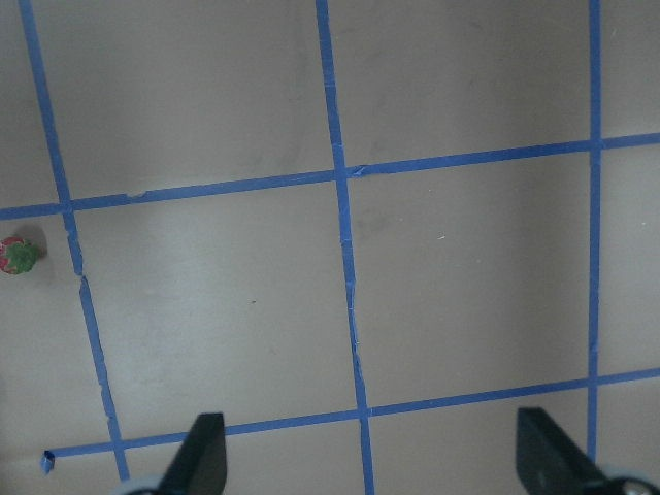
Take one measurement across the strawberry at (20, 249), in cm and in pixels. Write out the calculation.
Real span: about 3.0 cm
Edges: (20, 237), (20, 272)
Apparent span = 272 - 237 = 35 px
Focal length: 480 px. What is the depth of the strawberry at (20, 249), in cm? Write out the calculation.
Depth = focal length * real span / apparent span = 480 * 3.0 / 35 = 41.1 cm
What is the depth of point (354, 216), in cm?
44.0
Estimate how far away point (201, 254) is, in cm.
43.8
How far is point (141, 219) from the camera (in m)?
0.429
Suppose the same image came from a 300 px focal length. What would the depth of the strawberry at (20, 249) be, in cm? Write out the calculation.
Depth = focal length * real span / apparent span = 300 * 3.0 / 35 = 25.7 cm
